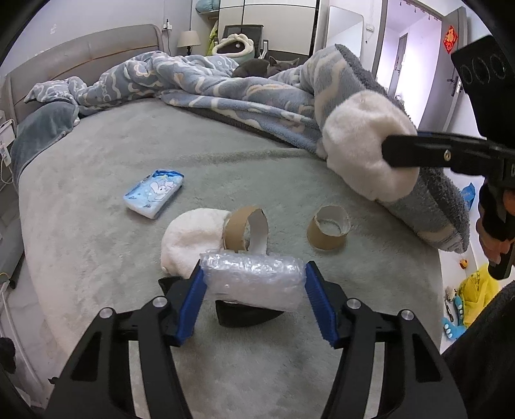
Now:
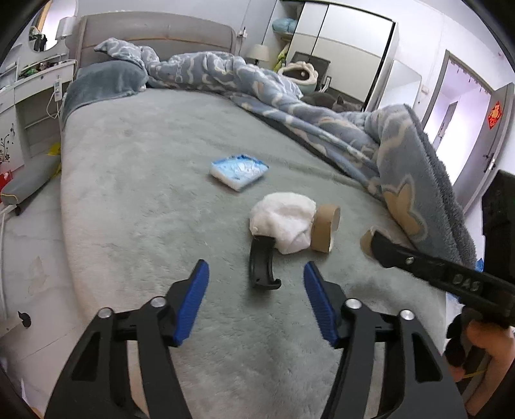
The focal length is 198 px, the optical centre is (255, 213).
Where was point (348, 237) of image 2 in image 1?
[290, 231]
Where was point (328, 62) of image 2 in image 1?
[261, 26]
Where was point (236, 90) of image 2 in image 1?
[164, 88]
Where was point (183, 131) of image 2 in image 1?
[106, 161]
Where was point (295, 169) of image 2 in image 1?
[221, 161]
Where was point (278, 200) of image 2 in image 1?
[176, 230]
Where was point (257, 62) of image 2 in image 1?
[189, 48]
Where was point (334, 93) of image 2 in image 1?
[275, 55]
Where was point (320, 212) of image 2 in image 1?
[230, 227]
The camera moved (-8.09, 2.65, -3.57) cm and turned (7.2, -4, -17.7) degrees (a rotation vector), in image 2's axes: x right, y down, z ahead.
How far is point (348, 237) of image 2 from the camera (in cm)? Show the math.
Match in image 1: (290, 231)
Lens distortion: too large to triangulate
Depth ≈ 23.7 cm
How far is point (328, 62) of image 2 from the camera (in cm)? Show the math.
Match in image 1: (261, 26)
Lens distortion: too large to triangulate
Depth ≈ 154.2 cm
